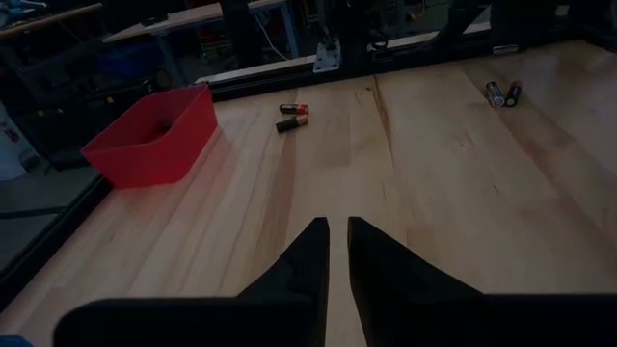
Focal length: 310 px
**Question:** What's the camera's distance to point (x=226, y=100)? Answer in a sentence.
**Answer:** The estimated depth of point (x=226, y=100) from the camera is 0.62 m.

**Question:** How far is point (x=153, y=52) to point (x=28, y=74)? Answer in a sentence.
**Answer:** Between point (x=153, y=52) and point (x=28, y=74), the distance is 1.01 m.

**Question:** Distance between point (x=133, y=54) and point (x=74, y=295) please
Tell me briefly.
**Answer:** Straight-line distance, point (x=133, y=54) to point (x=74, y=295): 3.16 m.

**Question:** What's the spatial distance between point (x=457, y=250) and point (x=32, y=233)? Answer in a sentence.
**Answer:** Measured point to point, point (x=457, y=250) and point (x=32, y=233) are 2.51 m apart.

